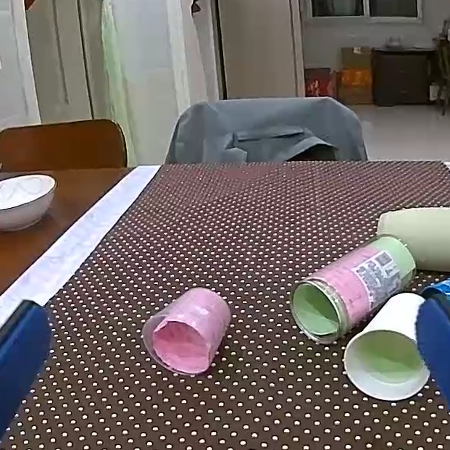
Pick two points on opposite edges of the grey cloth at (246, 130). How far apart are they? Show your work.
Actual size ≈ 49.3 cm
Opposite edges: (174, 132), (361, 128)
Size in pixels = √((361 − 174)² + (132 − 128)²) = 187 px
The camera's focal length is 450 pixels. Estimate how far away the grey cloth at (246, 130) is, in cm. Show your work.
Distance = focal length × actual size / size in pixels = 450 × 49.3 / 187 = 118.6 cm
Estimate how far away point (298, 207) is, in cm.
71.0
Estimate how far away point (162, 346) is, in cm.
39.1
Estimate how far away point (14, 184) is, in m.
0.80
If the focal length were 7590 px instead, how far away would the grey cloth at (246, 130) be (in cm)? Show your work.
Distance = focal length × actual size / size in pixels = 7590 × 49.3 / 187 = 2001.0 cm
